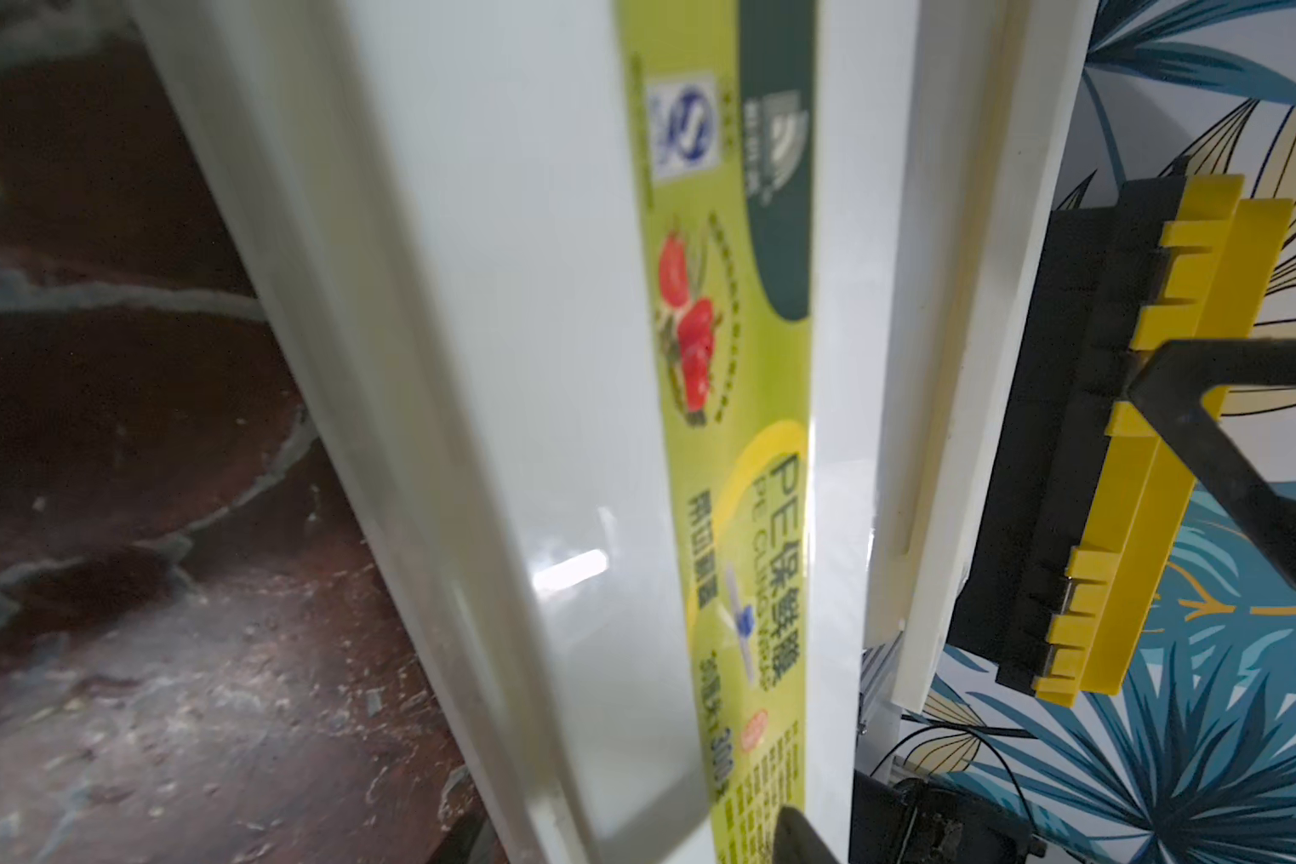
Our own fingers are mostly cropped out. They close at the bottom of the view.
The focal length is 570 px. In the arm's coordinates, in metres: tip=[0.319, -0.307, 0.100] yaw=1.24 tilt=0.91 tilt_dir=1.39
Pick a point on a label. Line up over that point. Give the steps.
Label: pixel (718, 58)
Spot straight below the gripper: (628, 832)
Offset right in the image ~ -0.001 m
Offset up in the image ~ 0.098 m
Image right, in the arm's axes = (cos(yaw), sin(yaw)) = (cos(1.24), sin(1.24)) = (0.325, 0.946)
Image up, in the arm's axes = (-sin(yaw), cos(yaw)) = (-0.946, 0.325)
Move = offset right * image right + offset up * image up = -0.001 * (0.325, 0.946) + 0.098 * (-0.946, 0.325) = (-0.093, 0.031) m
Goal = tip + move = (0.319, -0.307) + (-0.093, 0.031) = (0.226, -0.276) m
Length of the move = sqrt((-0.093)**2 + 0.031**2) = 0.098 m
Lined up already (within 0.02 m)? 0.098 >= 0.02, so no
